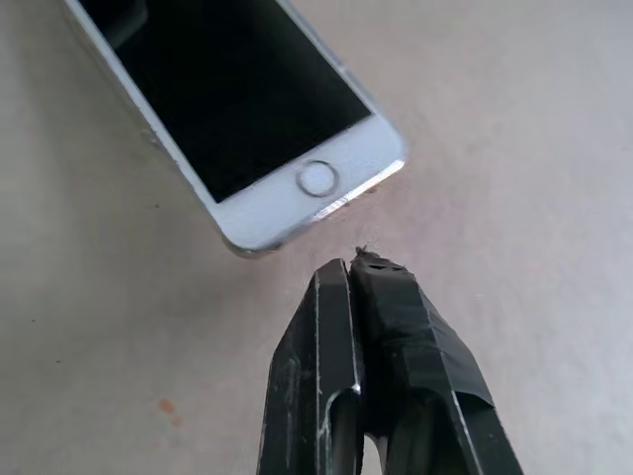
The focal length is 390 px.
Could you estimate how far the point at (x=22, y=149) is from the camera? around 11.4 centimeters
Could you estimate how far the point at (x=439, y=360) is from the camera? around 5.9 centimeters
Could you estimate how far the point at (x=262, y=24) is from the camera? around 12.1 centimeters
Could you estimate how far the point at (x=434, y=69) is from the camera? around 14.9 centimeters
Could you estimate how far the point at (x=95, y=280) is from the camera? around 10.8 centimeters
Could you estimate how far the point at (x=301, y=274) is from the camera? around 11.8 centimeters
